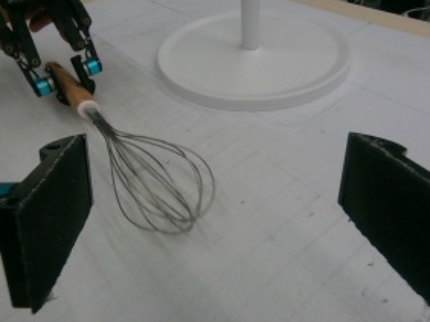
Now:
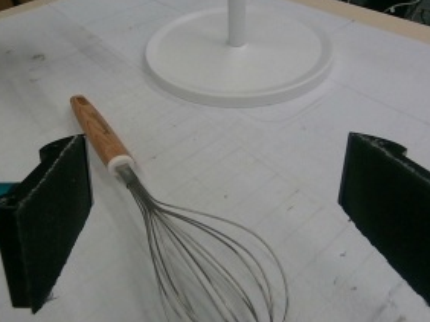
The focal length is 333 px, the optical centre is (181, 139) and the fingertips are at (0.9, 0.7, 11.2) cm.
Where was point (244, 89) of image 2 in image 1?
[259, 92]
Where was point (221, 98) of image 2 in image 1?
[236, 101]
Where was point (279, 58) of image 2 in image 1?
[295, 61]
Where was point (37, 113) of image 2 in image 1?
[48, 119]
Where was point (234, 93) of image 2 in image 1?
[248, 97]
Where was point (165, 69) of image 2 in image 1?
[177, 73]
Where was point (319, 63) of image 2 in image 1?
[336, 65]
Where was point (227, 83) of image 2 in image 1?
[242, 86]
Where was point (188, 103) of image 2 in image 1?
[202, 107]
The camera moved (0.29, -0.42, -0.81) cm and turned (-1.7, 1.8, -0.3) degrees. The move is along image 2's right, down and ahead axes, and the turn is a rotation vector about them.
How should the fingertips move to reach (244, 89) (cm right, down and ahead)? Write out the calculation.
Same point in image 1: (259, 92)
Lens distortion: small
Corrected for the turn = (259, 92) rotated by (1.7, -1.8, 0.3) degrees = (249, 83)
Shift in y = 83 - 89 = -6 px, too small to triangulate
Estimated depth: about 31.0 cm
Right of the camera = (x - centre x) * depth / focal length = (244 - 181) * 31.0 / 333 = 5.9 cm
Down from the camera = (y - centre y) * depth / focal length = (89 - 139) * 31.0 / 333 = -4.7 cm
Offset = (right, down, depth) - fingertips = (5.9, -4.7, 31.0) - (0.9, 0.7, 11.2) = (5.0, -5.4, 19.8) cm
Between the fingers? no
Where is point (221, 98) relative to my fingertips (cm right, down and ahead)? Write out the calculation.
Same point in image 1: (236, 101)
Lens distortion: small
Corrected for the turn = (236, 101) rotated by (1.7, -1.8, 0.3) degrees = (226, 91)
Shift in y = 91 - 98 = -7 px, too small to triangulate
Estimated depth: about 30.5 cm
Right of the camera = (x - centre x) * depth / focal length = (221 - 181) * 30.5 / 333 = 3.7 cm
Down from the camera = (y - centre y) * depth / focal length = (98 - 139) * 30.5 / 333 = -3.8 cm
Offset = (right, down, depth) - fingertips = (3.7, -3.8, 30.5) - (0.9, 0.7, 11.2) = (2.8, -4.5, 19.3) cm
Between the fingers? no
